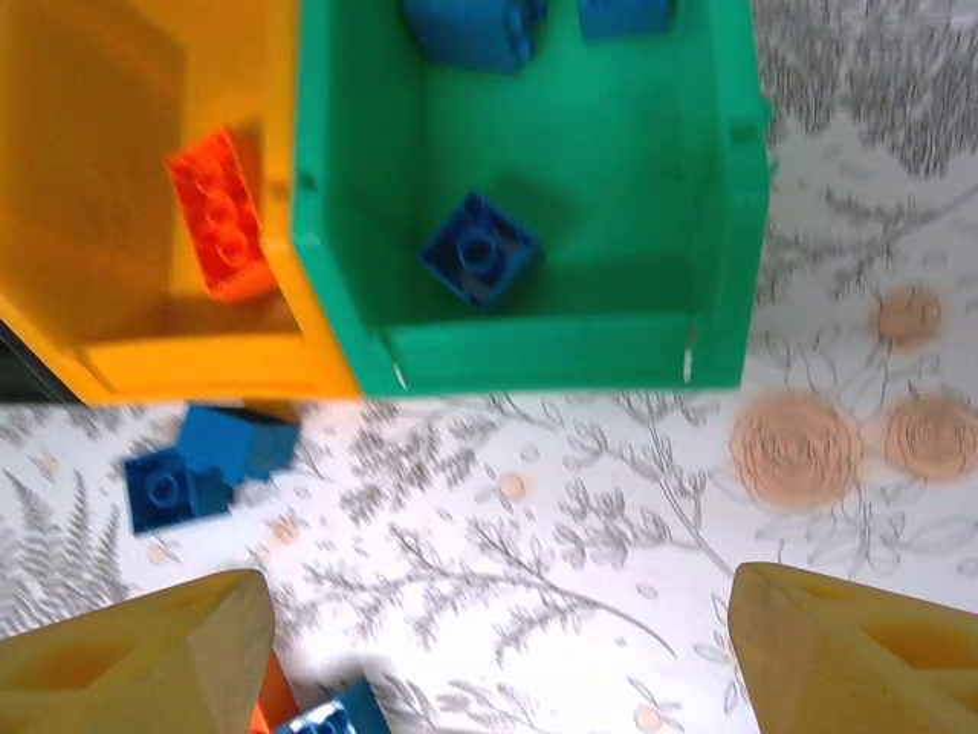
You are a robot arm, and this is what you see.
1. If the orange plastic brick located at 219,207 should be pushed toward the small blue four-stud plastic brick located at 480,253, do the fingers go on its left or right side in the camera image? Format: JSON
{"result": "left"}
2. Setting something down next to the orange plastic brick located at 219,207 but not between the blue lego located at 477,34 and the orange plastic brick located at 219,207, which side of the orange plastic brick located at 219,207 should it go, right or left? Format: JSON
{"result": "left"}
